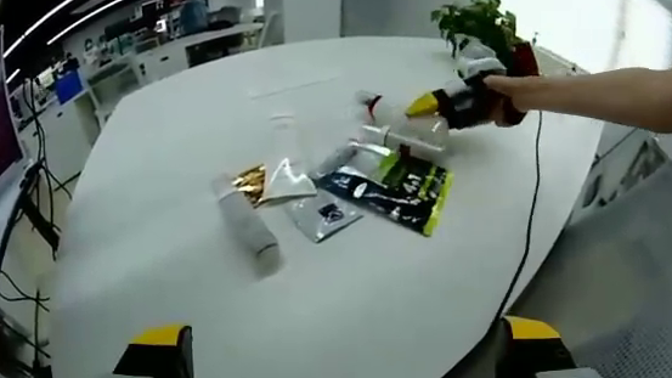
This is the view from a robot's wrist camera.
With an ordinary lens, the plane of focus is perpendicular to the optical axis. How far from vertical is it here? Around 42 deg.
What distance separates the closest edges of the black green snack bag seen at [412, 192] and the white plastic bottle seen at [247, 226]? Around 3.5 inches.
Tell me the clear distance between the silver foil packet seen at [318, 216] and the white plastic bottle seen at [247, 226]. Around 1.3 inches.
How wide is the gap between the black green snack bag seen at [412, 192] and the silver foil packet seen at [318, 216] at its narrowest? Around 0.4 inches.
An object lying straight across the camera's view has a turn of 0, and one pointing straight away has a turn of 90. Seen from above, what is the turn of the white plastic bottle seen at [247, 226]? Around 49 deg.
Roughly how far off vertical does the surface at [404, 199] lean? Around 88 deg.
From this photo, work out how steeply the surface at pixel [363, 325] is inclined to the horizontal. Around 0 deg.
